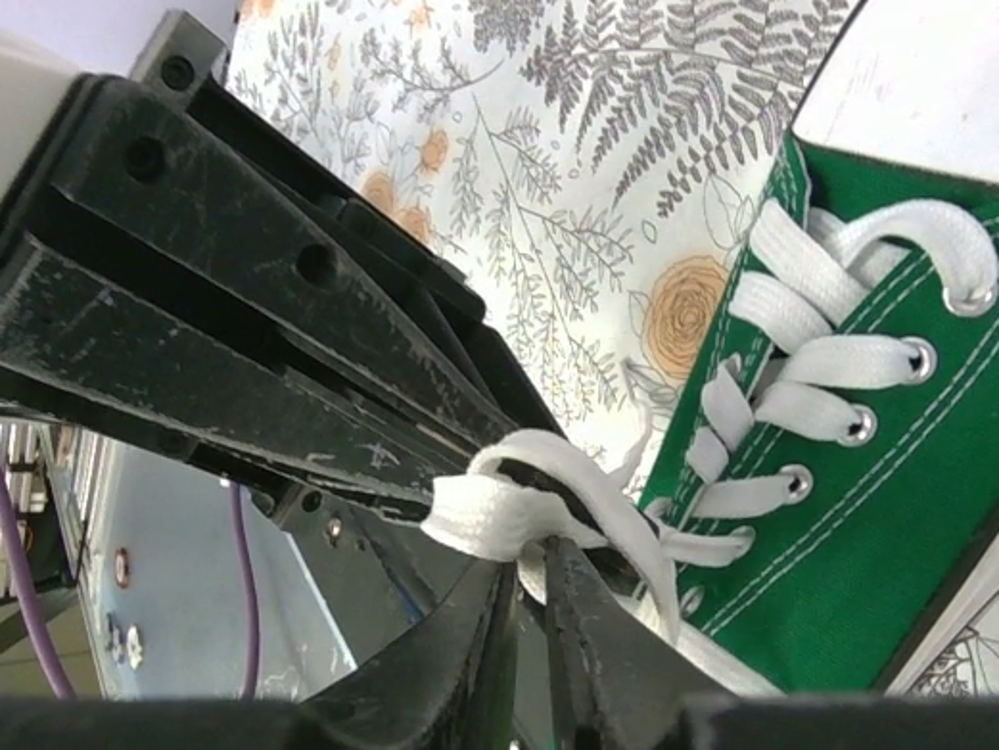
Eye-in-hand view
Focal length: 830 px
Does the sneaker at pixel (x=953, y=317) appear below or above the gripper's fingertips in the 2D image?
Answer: above
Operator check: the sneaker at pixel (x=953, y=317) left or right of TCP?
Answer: right
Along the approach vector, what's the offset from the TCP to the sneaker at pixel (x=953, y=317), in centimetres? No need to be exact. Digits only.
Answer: 4
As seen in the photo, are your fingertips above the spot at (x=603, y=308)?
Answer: no
